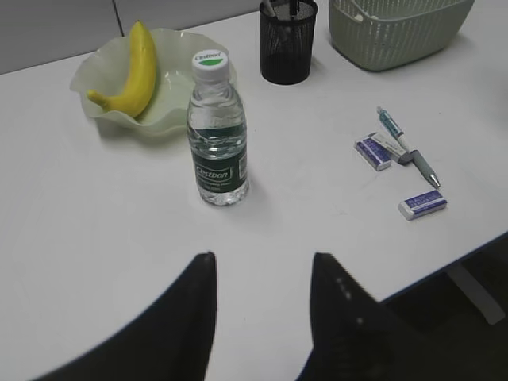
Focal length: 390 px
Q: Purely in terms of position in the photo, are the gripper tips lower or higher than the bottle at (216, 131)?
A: The gripper tips are lower in the photo.
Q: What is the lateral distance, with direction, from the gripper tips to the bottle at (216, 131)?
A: The left/right displacement of the bottle at (216, 131) relative to the tool tip is 3.9 centimetres to the left.
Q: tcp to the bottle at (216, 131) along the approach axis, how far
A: In the gripper's forward direction, the gap from the tips to the bottle at (216, 131) measures 24.9 centimetres.
